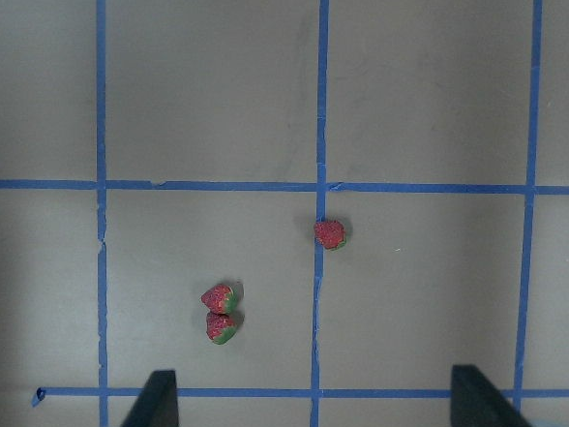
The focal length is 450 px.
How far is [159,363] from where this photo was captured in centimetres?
51.0

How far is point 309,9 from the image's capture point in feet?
1.615

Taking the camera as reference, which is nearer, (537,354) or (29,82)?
(29,82)

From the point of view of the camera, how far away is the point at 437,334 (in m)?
0.519

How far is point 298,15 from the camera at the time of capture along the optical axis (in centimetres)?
49.2

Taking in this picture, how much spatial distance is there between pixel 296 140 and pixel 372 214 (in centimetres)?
11.8

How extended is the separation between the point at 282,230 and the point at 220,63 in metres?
0.197

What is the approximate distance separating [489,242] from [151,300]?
0.389 m

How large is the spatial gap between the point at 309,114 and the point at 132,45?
207mm

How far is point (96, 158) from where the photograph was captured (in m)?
0.494

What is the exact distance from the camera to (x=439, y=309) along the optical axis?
0.517 metres

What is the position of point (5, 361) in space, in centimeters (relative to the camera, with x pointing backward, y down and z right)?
(-50.3, 16.9, -31.8)

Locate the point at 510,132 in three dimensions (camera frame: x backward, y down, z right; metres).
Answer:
(-0.507, -0.091, 0.253)

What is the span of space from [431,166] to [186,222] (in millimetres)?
282

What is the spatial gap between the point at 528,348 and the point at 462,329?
82mm

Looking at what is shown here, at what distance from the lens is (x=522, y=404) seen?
0.527 meters

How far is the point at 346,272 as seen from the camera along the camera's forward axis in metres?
0.512

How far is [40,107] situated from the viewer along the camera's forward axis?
0.489 metres

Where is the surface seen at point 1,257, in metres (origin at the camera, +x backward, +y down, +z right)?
(-0.496, 0.049, -0.317)
